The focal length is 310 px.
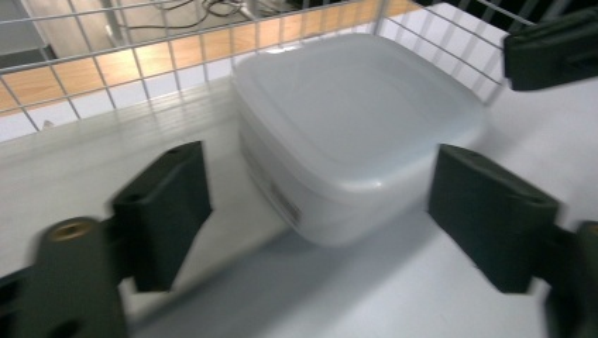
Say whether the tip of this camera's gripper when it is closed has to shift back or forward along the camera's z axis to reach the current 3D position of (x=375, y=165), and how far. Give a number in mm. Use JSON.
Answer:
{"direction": "forward", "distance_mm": 28}

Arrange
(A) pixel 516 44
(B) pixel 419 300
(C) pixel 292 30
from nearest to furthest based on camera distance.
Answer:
(A) pixel 516 44, (B) pixel 419 300, (C) pixel 292 30

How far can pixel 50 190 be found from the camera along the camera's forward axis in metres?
0.18

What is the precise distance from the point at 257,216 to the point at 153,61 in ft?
0.71

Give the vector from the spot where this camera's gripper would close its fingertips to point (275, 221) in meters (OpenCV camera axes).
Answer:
(-0.024, 0.029, 0.071)

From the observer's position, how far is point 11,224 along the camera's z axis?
16.3 centimetres

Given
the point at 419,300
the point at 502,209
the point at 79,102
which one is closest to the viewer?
the point at 502,209

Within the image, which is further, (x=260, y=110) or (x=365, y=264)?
(x=365, y=264)

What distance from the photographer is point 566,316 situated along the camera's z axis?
2.48 inches

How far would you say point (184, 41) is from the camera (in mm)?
340

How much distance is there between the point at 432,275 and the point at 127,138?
22.1 cm

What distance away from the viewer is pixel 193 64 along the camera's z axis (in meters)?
0.31

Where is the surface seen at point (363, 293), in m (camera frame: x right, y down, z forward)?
(0.037, 0.072, 0.176)

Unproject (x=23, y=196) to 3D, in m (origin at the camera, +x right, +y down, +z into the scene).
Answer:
(-0.159, 0.016, 0.175)

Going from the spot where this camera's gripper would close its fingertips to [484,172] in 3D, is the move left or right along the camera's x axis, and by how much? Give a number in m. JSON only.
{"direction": "right", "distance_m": 0.041}

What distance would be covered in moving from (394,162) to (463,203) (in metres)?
0.05

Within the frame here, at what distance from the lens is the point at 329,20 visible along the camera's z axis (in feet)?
1.43

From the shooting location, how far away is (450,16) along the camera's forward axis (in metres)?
0.49

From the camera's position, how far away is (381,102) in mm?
173

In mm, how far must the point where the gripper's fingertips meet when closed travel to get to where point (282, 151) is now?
38

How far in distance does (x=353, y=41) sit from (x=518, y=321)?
201 millimetres

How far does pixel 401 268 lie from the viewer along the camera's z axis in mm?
190

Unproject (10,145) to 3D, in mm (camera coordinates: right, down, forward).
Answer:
(-188, -15, 198)

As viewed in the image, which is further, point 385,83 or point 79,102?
point 79,102

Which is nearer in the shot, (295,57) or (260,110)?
(260,110)

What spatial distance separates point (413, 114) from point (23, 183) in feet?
0.76

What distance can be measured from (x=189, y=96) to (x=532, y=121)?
1.107 feet
